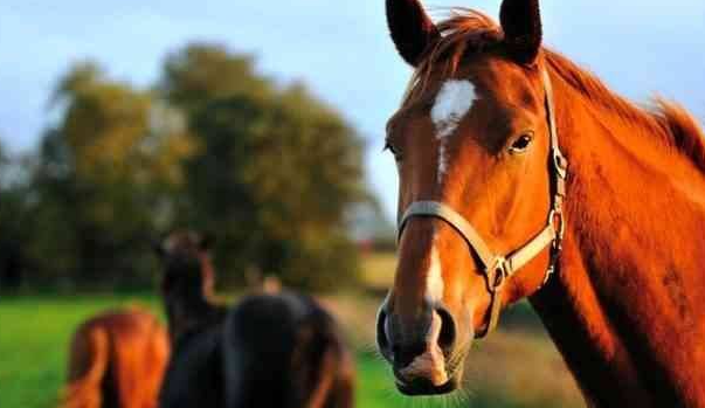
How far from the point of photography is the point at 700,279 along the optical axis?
11.3ft

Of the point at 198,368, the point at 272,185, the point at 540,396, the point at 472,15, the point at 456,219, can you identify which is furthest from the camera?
the point at 272,185

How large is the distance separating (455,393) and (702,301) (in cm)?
92

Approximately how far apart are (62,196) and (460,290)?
6348 centimetres

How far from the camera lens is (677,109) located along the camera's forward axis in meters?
3.75

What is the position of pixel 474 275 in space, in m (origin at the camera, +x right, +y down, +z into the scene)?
(0.33, 0.19, 3.00)

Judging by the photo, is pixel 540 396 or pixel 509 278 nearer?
pixel 509 278

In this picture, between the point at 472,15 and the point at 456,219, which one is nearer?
the point at 456,219

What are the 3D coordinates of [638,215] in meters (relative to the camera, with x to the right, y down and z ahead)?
(0.88, 0.04, 3.39)

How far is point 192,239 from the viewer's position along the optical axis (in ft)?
35.5

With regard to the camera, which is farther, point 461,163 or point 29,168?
point 29,168

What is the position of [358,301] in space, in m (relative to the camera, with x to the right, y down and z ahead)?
(0.23, 3.73, 42.63)

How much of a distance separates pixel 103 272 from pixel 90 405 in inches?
2032

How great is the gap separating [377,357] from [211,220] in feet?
178

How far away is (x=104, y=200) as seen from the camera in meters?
63.3

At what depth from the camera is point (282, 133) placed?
189 ft

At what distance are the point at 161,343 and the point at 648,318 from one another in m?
11.6

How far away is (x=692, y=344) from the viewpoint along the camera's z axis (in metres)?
3.35

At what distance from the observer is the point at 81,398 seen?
1291 cm

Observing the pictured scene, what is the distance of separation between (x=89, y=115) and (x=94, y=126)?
785 millimetres

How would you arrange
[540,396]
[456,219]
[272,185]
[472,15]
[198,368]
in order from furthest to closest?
[272,185], [540,396], [198,368], [472,15], [456,219]

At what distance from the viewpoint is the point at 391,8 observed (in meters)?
3.45

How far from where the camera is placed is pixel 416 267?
114 inches
